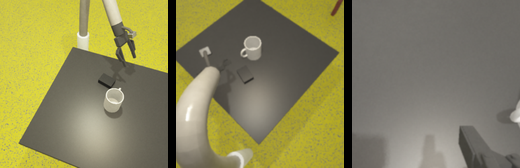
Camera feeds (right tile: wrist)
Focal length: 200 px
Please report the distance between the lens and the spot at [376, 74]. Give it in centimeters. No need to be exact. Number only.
32
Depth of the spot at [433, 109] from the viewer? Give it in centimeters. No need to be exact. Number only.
31
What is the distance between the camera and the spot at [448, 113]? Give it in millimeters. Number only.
309
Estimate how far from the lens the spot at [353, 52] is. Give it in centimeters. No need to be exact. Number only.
33
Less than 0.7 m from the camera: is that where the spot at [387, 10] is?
yes
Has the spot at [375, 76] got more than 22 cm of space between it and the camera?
yes
